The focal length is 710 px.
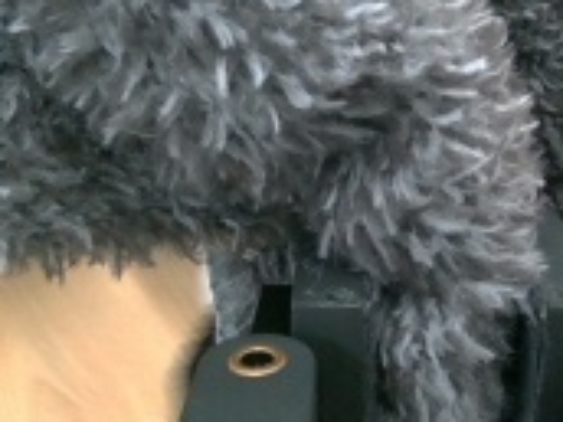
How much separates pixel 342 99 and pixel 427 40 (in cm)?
1.2

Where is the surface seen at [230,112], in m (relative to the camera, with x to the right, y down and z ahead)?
(-0.005, -0.011, 0.081)

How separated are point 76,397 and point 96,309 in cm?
4.0

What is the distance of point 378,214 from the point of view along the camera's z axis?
0.266 feet

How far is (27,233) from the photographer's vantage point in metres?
0.088

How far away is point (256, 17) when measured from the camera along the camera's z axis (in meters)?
0.078

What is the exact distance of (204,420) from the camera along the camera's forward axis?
6.2 cm

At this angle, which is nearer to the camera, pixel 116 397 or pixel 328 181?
pixel 328 181

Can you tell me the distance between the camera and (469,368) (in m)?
0.078

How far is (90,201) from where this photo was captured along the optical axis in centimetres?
8.9

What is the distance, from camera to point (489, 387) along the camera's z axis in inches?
3.10

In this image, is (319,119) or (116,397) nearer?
(319,119)

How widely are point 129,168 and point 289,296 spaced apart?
25 mm

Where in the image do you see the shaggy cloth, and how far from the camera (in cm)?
(328,44), 7.8 cm

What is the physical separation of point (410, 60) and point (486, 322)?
31mm

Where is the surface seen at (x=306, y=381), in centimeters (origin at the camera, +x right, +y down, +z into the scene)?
(0.2, 1.6, 6.8)

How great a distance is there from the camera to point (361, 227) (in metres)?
0.082

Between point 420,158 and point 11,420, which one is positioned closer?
point 420,158
